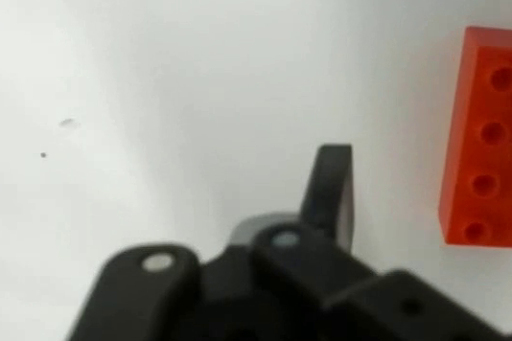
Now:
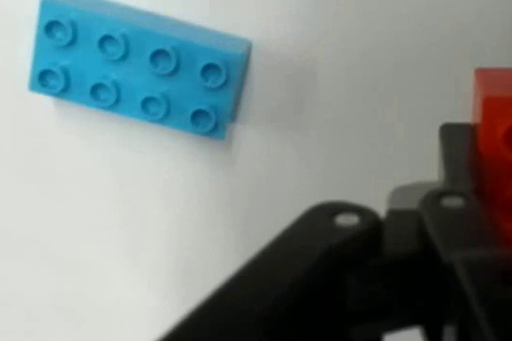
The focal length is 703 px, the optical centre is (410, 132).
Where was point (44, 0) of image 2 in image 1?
out of view
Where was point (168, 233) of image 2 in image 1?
[368, 74]
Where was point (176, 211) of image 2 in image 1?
[376, 42]
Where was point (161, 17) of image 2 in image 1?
out of view
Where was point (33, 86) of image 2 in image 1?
out of view
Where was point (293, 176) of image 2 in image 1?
out of view
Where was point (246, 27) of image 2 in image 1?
out of view
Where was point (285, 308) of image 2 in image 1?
on the gripper
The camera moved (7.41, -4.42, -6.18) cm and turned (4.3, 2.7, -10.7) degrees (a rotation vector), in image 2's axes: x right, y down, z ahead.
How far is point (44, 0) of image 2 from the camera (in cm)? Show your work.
Match in image 1: out of view, so can't triangulate
Depth ≈ 23.1 cm
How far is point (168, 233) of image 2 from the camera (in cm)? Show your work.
Match in image 1: (368, 74)
Lens distortion: small
Corrected for the turn = (368, 74) rotated by (-4.3, -2.7, 10.7) degrees = (342, 117)
Disparity in x = 342 - 168 = 174 px
Pixels from centre = 342 - 410 = -68 px
Depth = (focal length * move right - pixels from centre * move ahead) / disparity = (703 * 7.41 - (-68) * (-6.18)) / 174 = (5209.23 - 420.24) / 174 = 4788.99 / 174 = 27.5 cm
